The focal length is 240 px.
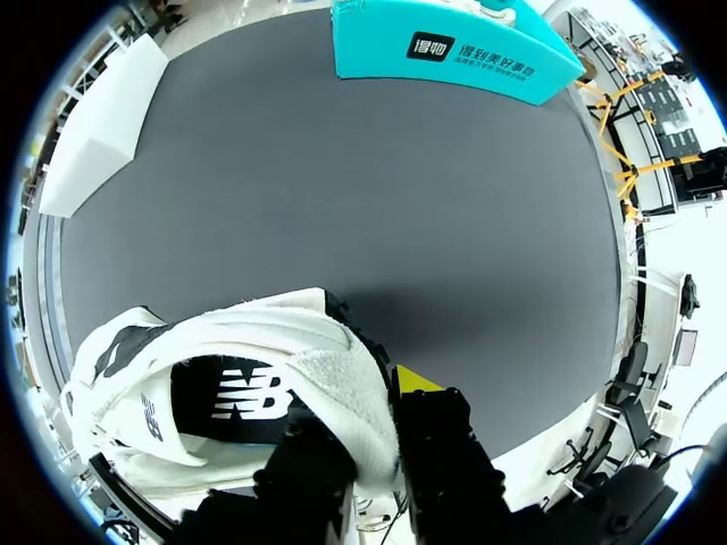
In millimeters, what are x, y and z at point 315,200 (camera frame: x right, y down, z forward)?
(-79, -95, 269)

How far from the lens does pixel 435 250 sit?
29.2cm

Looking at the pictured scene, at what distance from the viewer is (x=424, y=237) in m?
0.290

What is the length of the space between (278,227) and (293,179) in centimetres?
6.3

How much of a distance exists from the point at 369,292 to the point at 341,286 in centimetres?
3.4

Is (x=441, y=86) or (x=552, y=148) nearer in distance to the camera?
(x=441, y=86)

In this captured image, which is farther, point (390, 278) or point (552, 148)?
point (552, 148)

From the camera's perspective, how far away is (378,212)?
0.281 m

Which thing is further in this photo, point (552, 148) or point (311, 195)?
point (552, 148)

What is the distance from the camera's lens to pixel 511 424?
0.330 metres

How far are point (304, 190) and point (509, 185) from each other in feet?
0.958

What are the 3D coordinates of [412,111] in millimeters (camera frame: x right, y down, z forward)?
(47, -241, 280)

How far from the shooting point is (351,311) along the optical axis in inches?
11.08

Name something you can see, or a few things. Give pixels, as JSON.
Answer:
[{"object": "dark insole", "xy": [245, 397]}]

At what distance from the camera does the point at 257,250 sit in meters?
0.262

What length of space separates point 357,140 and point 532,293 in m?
0.338

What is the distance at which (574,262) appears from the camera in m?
0.332

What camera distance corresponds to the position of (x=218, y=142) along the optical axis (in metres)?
0.243
